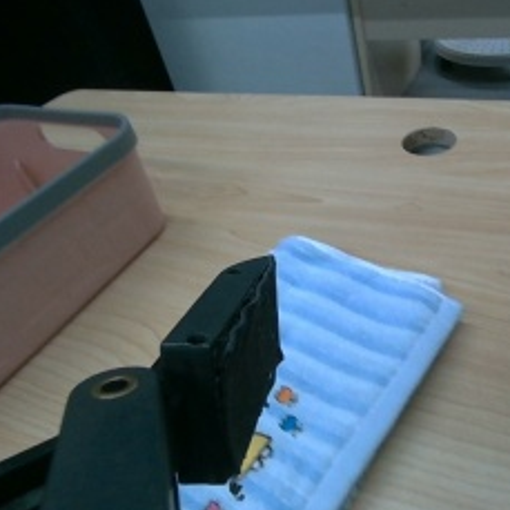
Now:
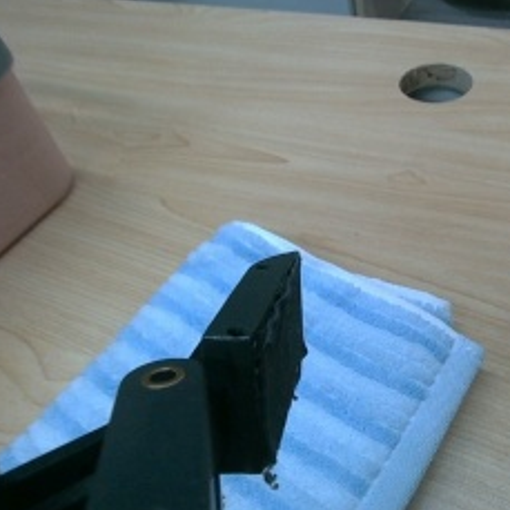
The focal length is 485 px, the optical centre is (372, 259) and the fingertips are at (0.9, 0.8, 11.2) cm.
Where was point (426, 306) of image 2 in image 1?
[424, 281]
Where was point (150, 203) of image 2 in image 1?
[223, 234]
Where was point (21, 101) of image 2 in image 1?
[138, 168]
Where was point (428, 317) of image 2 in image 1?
[425, 287]
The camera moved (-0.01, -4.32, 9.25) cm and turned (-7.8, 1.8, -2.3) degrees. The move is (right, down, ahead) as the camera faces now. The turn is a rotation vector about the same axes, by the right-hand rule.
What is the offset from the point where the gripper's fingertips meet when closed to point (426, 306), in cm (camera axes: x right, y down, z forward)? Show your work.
Match in image 1: (424, 281)
Lens distortion: small
Without the rotation = (424, 281) rotated by (7.8, -1.8, 2.3) degrees = (409, 217)
Disparity in y = 217 - 306 = -89 px
Pixels from centre = 217 - 259 = -42 px
Depth = (focal length * move down - pixels from centre * move ahead) / disparity = (485 * (-4.32) - (-42) * 9.25) / (-89) = (-2095.2 - (-388.5)) / (-89) = -1706.7 / (-89) = 19.2 cm
Right of the camera = (x - centre x) * depth / focal length = (426 - 372) * 19.2 / 485 = 2.1 cm
Down from the camera = (y - centre y) * depth / focal length = (306 - 259) * 19.2 / 485 = 1.9 cm
From the fingertips = (right, down, depth) - fingertips = (2.1, 1.9, 19.2) - (0.9, 0.8, 11.2) = (1.2, 1.1, 8.0) cm
Is that point where the fingertips would close? no
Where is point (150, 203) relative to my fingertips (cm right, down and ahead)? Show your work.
Match in image 1: (223, 234)
Lens distortion: small
Without the rotation = (223, 234) rotated by (7.8, -1.8, 2.3) degrees = (206, 160)
Disparity in x = 206 - 150 = 56 px
Pixels from centre = 206 - 372 = -166 px
Depth = (focal length * move right - pixels from centre * move ahead) / disparity = (485 * (-0.01) - (-166) * 9.25) / 56 = (-4.85 - (-1535.5)) / 56 = 1530.65 / 56 = 27.3 cm
Right of the camera = (x - centre x) * depth / focal length = (150 - 372) * 27.3 / 485 = -12.5 cm
Down from the camera = (y - centre y) * depth / focal length = (203 - 259) * 27.3 / 485 = -3.2 cm
From the fingertips = (right, down, depth) - fingertips = (-12.5, -3.2, 27.3) - (0.9, 0.8, 11.2) = (-13.4, -4.0, 16.1) cm
Is that point where the fingertips would close? no
